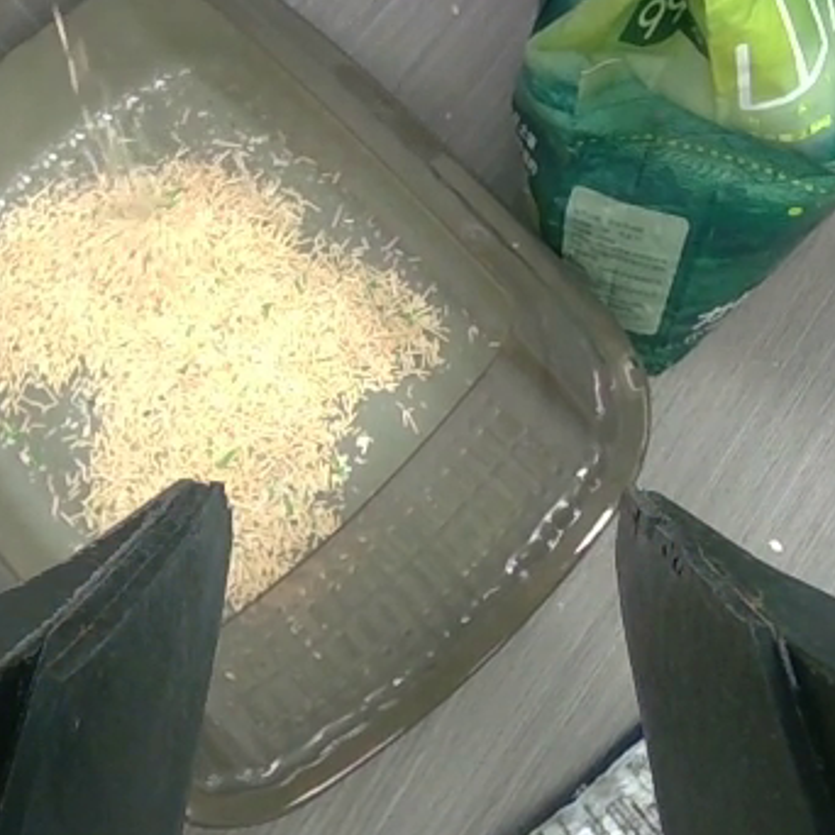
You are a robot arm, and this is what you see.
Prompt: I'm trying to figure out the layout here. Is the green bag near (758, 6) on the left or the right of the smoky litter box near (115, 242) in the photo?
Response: Right

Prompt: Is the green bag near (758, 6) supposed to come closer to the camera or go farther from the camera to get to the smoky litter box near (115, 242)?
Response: Farther

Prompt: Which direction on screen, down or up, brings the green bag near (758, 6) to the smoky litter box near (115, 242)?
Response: Down

